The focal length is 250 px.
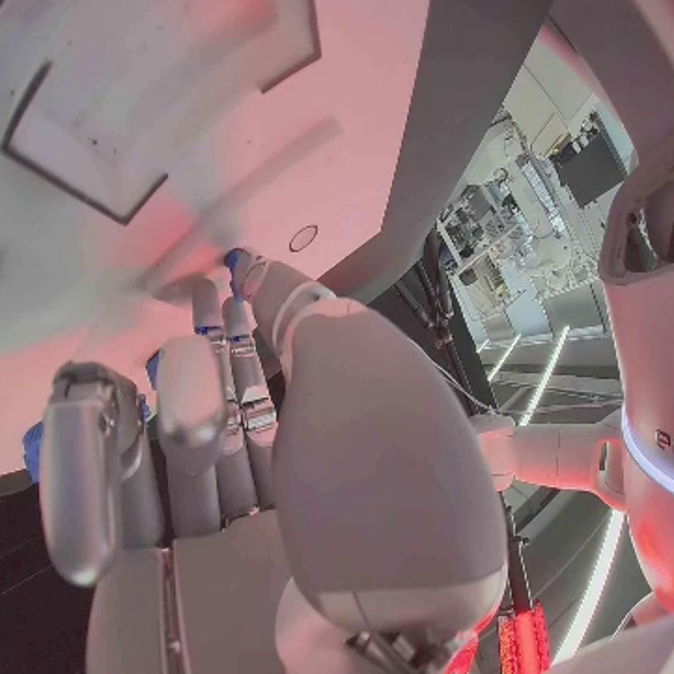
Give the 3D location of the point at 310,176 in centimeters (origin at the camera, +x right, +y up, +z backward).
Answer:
(-1.2, 6.8, -12.3)

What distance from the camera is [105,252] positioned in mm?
69

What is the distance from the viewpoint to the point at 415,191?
0.788 ft

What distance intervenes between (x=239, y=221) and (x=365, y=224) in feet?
0.47

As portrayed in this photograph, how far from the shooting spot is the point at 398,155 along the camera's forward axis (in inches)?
6.42

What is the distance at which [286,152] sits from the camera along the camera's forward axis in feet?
0.32

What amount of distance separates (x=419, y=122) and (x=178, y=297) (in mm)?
174

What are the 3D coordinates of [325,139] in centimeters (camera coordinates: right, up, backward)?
(-0.3, 7.6, -10.7)

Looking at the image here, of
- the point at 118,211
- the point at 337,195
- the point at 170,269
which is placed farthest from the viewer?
the point at 337,195

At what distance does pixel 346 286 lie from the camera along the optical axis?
0.37 m

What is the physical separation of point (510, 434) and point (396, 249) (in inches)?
13.50

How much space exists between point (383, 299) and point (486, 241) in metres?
2.96

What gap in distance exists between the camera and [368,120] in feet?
0.38

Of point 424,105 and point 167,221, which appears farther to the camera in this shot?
point 424,105

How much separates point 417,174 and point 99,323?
25.1 centimetres

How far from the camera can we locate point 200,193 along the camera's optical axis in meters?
0.08

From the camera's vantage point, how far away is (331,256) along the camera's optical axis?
23.7 cm

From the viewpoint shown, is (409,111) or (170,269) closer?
(170,269)

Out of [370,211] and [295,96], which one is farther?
[370,211]

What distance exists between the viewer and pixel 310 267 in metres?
0.22

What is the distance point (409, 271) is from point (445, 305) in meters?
0.14

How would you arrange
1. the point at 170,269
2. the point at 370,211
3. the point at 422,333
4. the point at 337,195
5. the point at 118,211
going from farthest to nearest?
the point at 422,333, the point at 370,211, the point at 337,195, the point at 170,269, the point at 118,211

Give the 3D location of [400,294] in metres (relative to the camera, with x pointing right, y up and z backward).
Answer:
(0.181, 0.098, -0.704)
